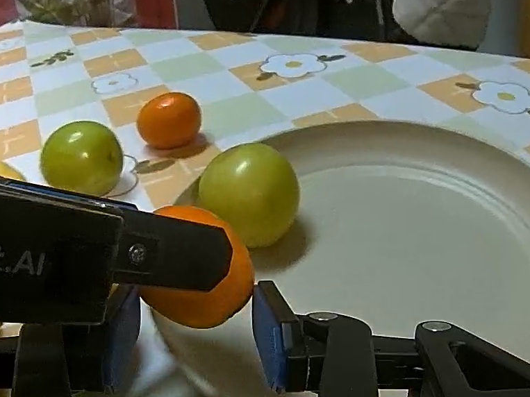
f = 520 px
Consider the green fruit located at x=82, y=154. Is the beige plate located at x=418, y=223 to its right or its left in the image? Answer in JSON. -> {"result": "right"}
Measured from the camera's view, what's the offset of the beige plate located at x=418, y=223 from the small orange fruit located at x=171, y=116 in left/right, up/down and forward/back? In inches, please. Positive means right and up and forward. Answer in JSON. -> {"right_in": 4.9, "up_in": -2.4, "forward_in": -3.4}
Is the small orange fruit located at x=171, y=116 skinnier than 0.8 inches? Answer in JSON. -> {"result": false}
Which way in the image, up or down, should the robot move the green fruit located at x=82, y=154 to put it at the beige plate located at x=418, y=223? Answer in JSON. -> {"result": "down"}
